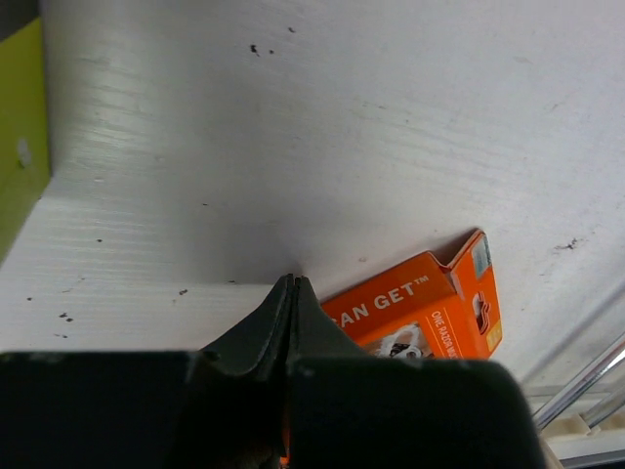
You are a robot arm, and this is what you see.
Tell me the distance from the camera to the spot at pixel (55, 60). Give it in m. Round it.
0.09
Compute the depth of the spot at pixel (307, 417) in camera coordinates. Give it in m. Round it.
0.03
If you stretched a string from the spot at pixel (524, 113) straight to the spot at pixel (358, 193), how long would it be, in m? Round it.
0.06
For this image, determine the depth of the spot at pixel (360, 243). Give it in m. Round it.
0.15
